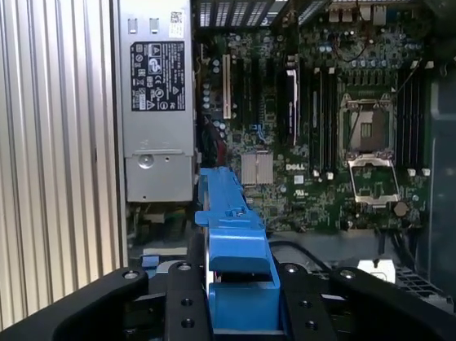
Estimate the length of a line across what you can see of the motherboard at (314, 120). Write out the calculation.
Physical size ≈ 32.1 cm
Endpoints: (200, 126), (428, 116)
Apparent size = sqrt((428 - 200)^2 + (126 - 116)^2) = 228 px
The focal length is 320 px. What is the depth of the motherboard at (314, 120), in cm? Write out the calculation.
Depth = focal length * physical size / apparent size = 320 * 32.1 / 228 = 45.1 cm
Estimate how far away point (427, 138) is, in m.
0.452
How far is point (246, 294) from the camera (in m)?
0.102
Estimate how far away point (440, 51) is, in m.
0.431
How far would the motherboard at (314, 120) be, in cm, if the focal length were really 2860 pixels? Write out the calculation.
Depth = focal length * physical size / apparent size = 2860 * 32.1 / 228 = 402.7 cm
